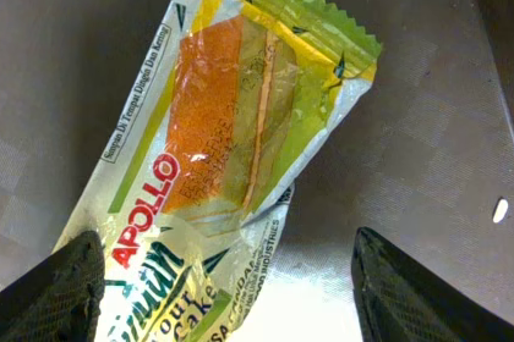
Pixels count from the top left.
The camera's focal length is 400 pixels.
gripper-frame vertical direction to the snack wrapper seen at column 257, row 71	up
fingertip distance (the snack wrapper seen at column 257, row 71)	4.7 centimeters
